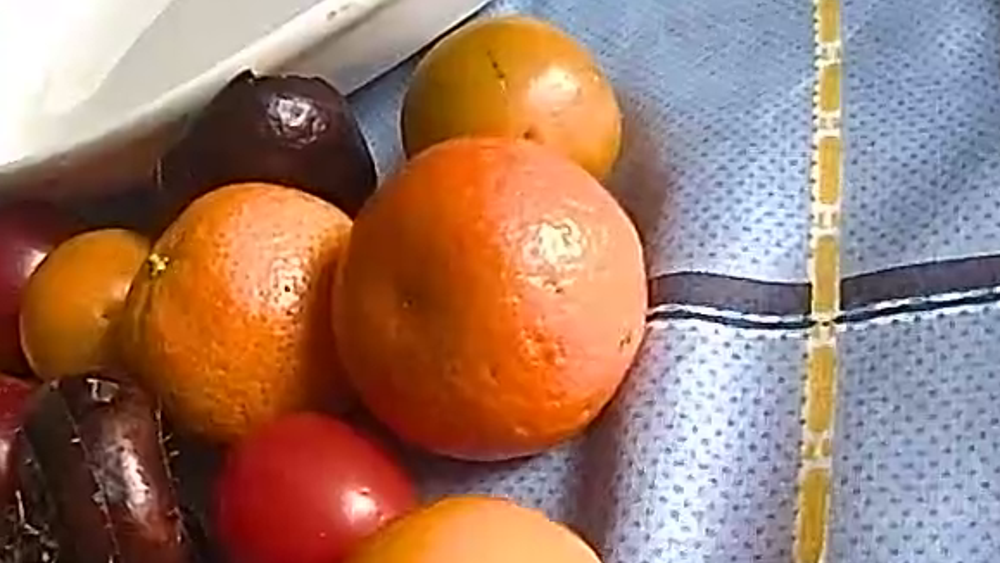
> If a cloth is pulled across the picture starting from the right edge, which gets covered first: the orange seen at [489, 306] or the red tomato seen at [308, 486]?
the orange
> To centre the red tomato seen at [308, 486] in the photo, should the camera be panned left or right?
left
